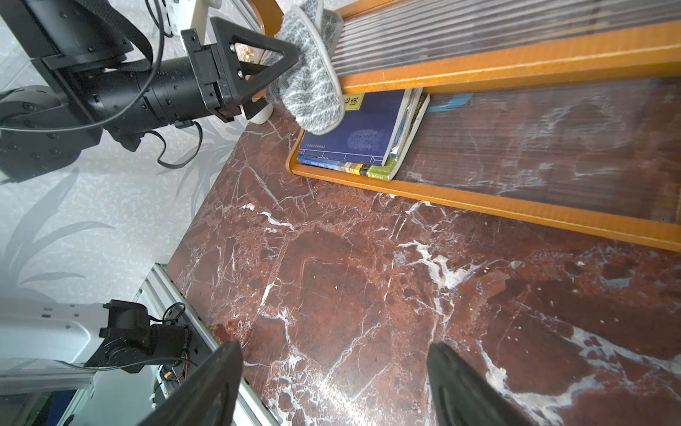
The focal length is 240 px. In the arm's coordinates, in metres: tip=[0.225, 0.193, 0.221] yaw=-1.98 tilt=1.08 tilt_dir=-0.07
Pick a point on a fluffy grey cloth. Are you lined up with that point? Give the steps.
Fluffy grey cloth: at (308, 91)
Where the gripper would land if lowered vertically: (440, 358)
Gap right in the image ~ -0.060 m
Gap up in the image ~ 0.244 m
Image right, in the arm's axes = (cos(yaw), sin(yaw)) = (cos(-1.98), sin(-1.98)) = (-0.398, -0.917)
Image up, in the arm's axes = (-sin(yaw), cos(yaw)) = (0.917, -0.398)
Move = gap right * image right + gap up * image up = -0.060 * (-0.398, -0.917) + 0.244 * (0.917, -0.398) = (0.248, -0.042) m
Target = tip + move = (0.225, 0.193) + (0.248, -0.042) = (0.473, 0.151) m
Length of the move = sqrt(0.248**2 + (-0.042)**2) = 0.252 m
Lined up (within 0.02 m)? 0.252 >= 0.02, so no
